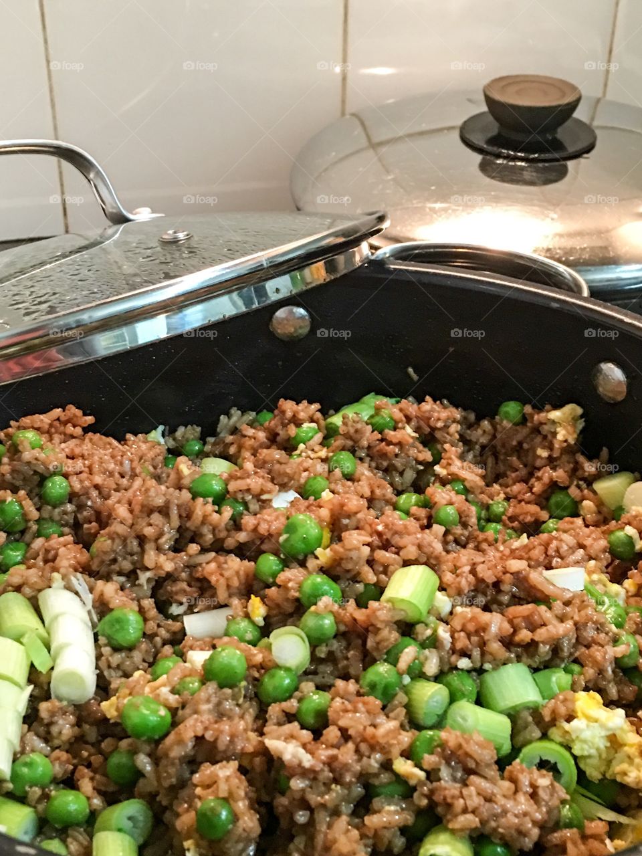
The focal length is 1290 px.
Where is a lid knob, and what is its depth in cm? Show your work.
Pixel: (531, 103)
Endpoints: (485, 101), (578, 103)
Span in the image = √((578 - 485)² + (103 - 101)²) = 93 px
Actual span ≈ 4.7 cm
Distance = focal length × actual span / span in the image = 1290 × 4.7 / 93 = 65.2 cm
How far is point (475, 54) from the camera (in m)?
0.748
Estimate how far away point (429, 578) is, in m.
0.521
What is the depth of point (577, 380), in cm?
57.7
